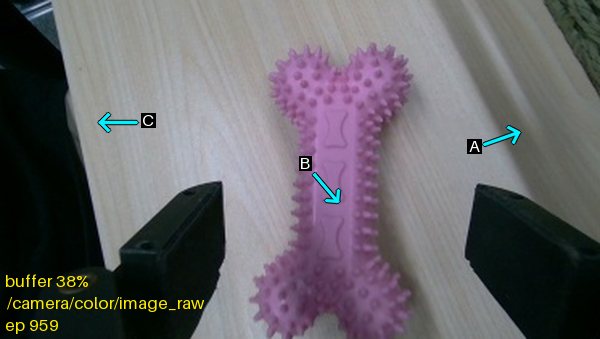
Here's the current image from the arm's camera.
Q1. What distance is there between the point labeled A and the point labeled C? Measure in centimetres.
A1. 20.6 centimetres

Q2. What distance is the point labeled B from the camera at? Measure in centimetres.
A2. 13.0 centimetres

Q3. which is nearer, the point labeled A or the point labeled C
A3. The point labeled A

